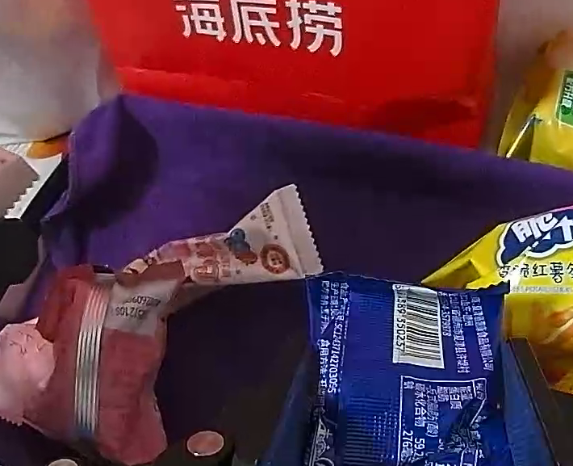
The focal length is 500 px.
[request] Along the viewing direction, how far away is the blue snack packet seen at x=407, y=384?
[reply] 10.3 centimeters
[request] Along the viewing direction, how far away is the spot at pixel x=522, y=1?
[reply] 25.9 centimeters
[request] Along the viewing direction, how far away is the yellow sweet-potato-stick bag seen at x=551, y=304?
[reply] 14.4 centimeters
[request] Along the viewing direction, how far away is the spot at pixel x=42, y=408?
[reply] 17.0 centimeters
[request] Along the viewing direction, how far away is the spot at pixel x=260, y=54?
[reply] 23.8 centimeters
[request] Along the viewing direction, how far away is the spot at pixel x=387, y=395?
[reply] 10.2 centimeters
